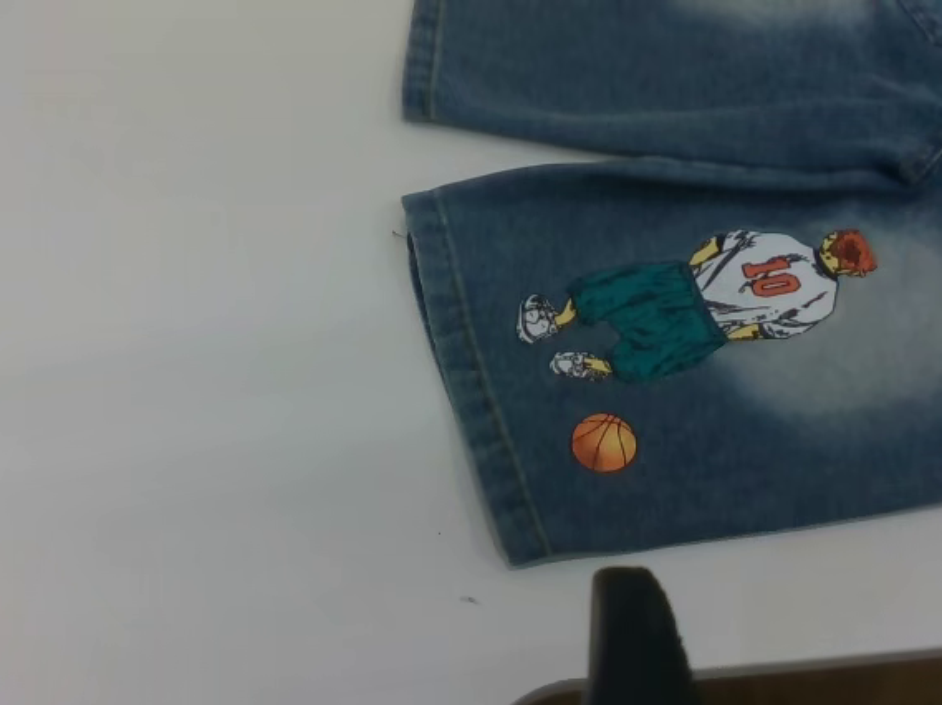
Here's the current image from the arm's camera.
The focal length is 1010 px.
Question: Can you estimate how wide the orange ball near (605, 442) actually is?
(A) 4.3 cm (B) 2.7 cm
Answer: (B)

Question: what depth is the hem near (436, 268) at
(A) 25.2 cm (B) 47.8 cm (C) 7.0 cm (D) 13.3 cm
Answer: (B)

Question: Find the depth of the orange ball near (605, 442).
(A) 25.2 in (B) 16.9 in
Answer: (B)

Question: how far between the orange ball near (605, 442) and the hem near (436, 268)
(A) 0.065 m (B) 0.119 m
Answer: (B)

